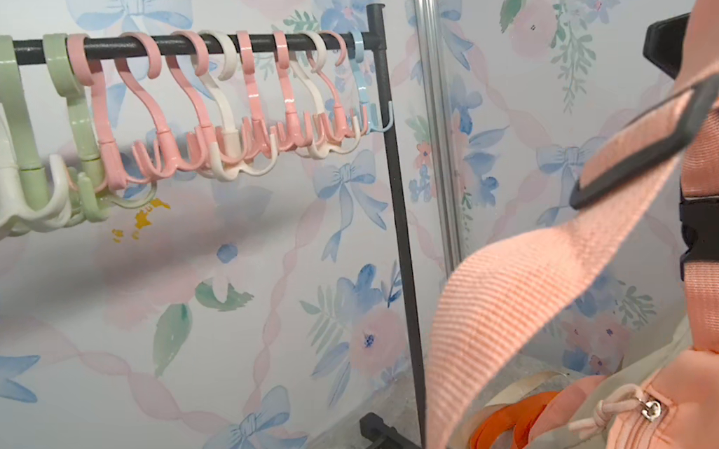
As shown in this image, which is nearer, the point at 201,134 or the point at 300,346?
the point at 201,134

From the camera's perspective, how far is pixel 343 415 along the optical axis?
87.9 centimetres

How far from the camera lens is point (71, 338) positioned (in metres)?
0.610

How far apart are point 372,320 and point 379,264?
100 mm

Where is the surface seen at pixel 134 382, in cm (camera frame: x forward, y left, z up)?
(65.7, 27.7, -18.6)

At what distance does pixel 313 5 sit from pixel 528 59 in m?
0.382

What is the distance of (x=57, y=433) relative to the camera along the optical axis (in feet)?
1.994

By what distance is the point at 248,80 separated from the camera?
1.535 ft

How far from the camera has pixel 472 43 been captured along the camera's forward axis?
2.875 ft

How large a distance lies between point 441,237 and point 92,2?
709 millimetres

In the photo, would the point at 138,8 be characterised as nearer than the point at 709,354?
No

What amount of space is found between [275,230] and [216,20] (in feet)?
0.975

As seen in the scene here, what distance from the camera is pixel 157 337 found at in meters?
0.671

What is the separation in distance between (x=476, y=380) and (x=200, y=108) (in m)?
0.407

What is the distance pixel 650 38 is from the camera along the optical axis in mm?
216

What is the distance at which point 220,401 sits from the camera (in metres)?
0.733

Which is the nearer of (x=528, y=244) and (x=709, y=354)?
(x=528, y=244)

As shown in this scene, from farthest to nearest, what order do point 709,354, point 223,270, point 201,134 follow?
point 223,270
point 201,134
point 709,354

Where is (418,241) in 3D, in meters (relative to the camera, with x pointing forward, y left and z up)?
(0.982, -0.129, -0.033)

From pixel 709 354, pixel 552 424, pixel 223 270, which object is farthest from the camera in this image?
pixel 223 270

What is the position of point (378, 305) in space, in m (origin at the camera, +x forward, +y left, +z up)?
(0.924, -0.043, -0.145)

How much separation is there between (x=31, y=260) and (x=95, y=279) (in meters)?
0.066

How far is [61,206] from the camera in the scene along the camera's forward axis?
1.220 feet
